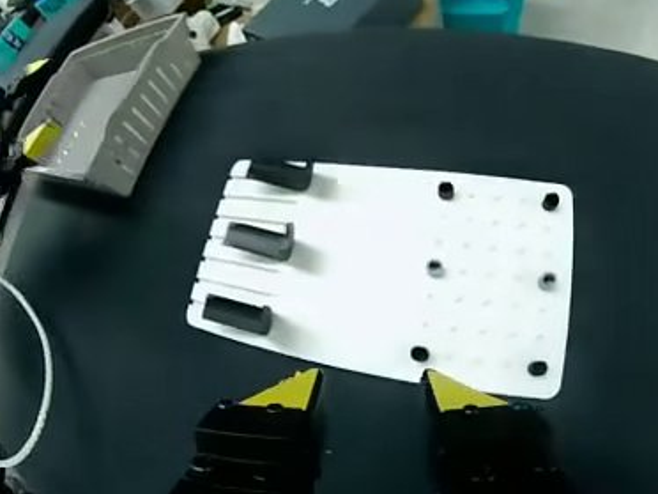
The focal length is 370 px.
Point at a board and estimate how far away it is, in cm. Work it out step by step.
Pixel: (386, 264)
Edges: (371, 374), (397, 169)
Size in pixels = √((397 - 371)² + (374 - 169)²) = 207 px
True size ≈ 15.8 cm
Depth = focal length · true size / size in pixels = 370 · 15.8 / 207 = 28.2 cm
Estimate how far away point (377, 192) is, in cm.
29.3
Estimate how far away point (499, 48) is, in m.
0.335
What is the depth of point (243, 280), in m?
0.290
